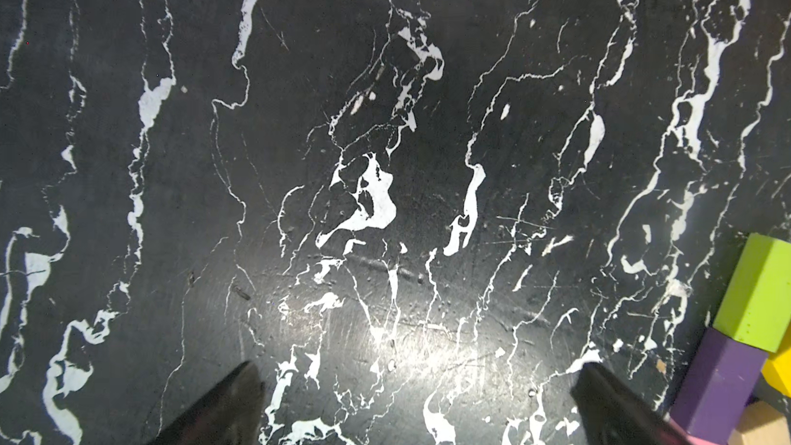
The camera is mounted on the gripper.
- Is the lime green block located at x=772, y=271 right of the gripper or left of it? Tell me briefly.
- Right, judging by the image.
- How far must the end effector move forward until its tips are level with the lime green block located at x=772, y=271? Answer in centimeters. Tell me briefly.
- 8.6 cm ahead.
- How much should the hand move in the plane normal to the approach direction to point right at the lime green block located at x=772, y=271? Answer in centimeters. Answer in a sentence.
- It's 20.1 cm to the right and 3.1 cm down.
